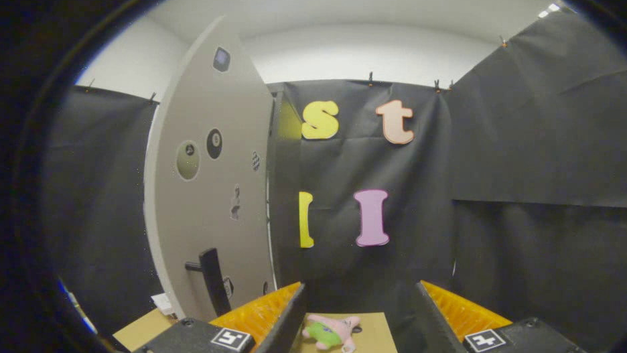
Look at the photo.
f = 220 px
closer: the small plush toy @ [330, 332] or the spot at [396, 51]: The small plush toy @ [330, 332]
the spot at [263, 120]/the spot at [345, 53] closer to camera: The spot at [263, 120]
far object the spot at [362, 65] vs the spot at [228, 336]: The spot at [362, 65]
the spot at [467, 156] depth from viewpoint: 78cm
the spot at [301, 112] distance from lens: 112cm
